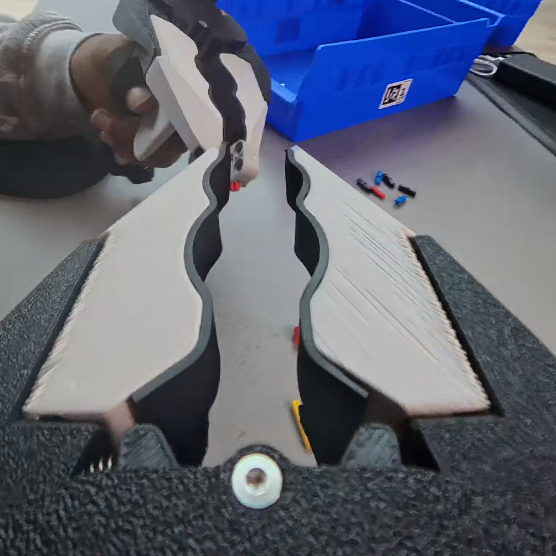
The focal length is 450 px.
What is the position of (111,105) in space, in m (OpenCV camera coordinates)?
(-0.109, -0.114, 0.269)

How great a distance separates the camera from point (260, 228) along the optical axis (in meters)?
0.336

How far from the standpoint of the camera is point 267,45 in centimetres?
53.3

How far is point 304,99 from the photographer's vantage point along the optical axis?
1.224 feet

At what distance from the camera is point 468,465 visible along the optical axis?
6.4 cm

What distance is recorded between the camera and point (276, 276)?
307mm

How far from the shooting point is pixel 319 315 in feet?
0.265

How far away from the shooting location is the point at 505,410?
69 millimetres

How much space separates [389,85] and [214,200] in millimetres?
395

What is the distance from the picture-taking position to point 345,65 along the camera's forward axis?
36.7cm

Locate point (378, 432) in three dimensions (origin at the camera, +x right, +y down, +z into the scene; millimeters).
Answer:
(13, 19, 65)

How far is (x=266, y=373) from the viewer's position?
0.860ft

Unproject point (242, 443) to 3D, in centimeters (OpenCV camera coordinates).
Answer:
(-1.8, 7.6, 23.7)
